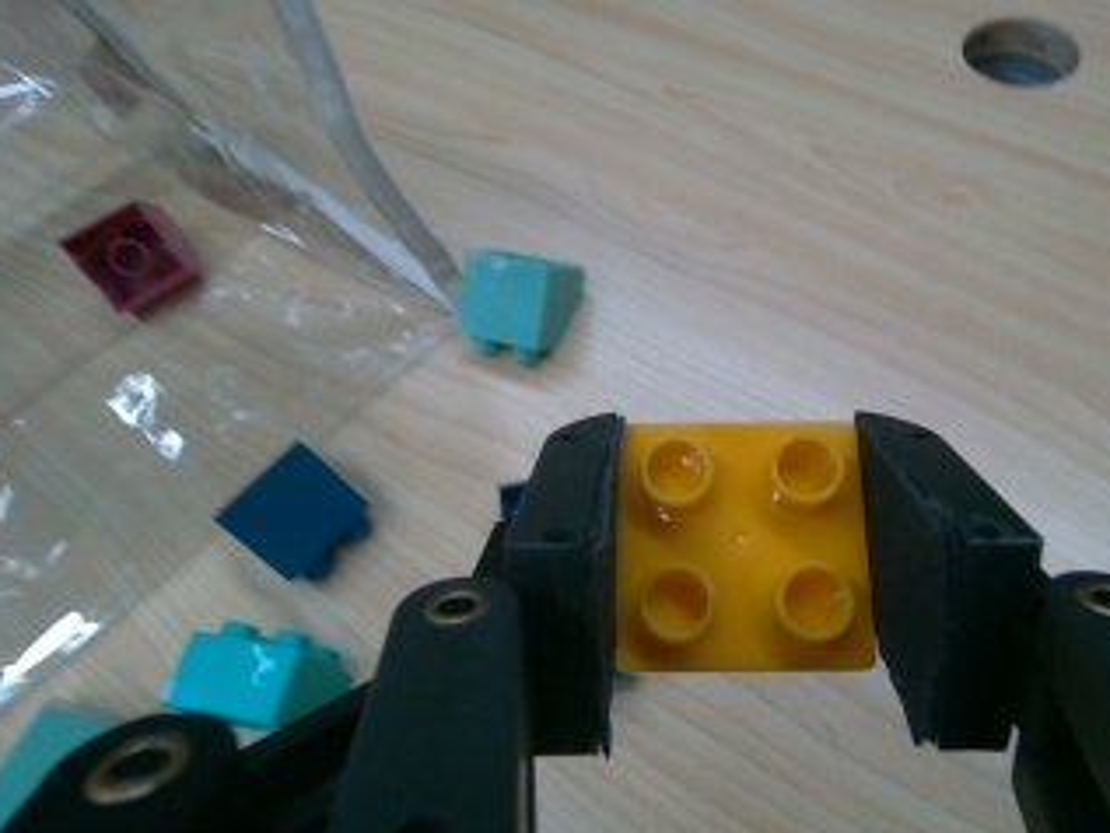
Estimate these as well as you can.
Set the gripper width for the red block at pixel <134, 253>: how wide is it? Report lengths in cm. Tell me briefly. To grasp the red block at pixel <134, 253>, the gripper must open about 3.6 cm.
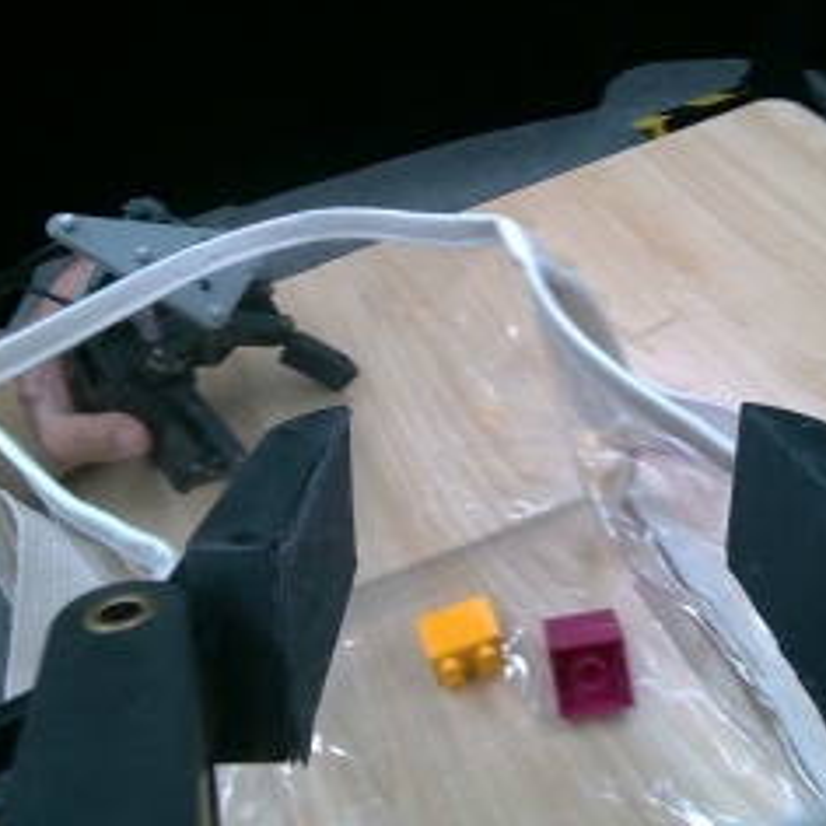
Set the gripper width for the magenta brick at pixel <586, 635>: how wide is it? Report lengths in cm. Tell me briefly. To grasp the magenta brick at pixel <586, 635>, the gripper must open about 2.8 cm.
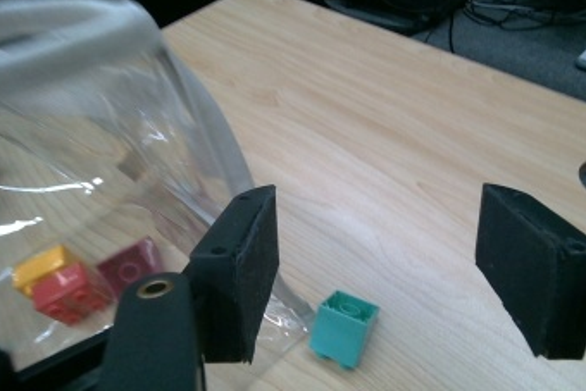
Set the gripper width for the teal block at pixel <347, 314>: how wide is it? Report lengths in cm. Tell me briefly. To grasp the teal block at pixel <347, 314>, the gripper must open about 3.1 cm.
